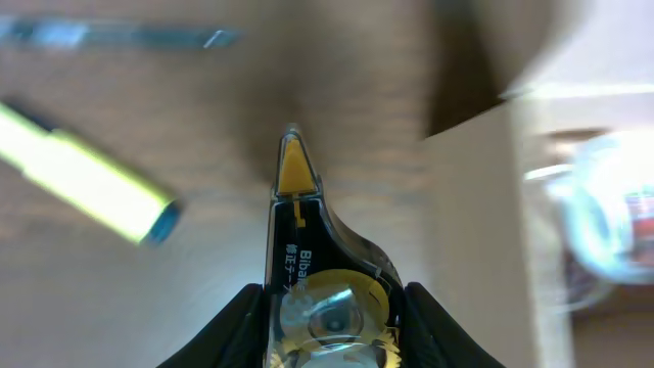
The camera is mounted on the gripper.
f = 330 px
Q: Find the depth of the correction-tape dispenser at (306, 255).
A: Approximately 0.080 metres.
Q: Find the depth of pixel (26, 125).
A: Approximately 0.196 metres.
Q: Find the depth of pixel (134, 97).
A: Approximately 0.205 metres.
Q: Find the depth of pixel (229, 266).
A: Approximately 0.207 metres.
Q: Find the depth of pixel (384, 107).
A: Approximately 0.225 metres.
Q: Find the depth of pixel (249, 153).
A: Approximately 0.212 metres.
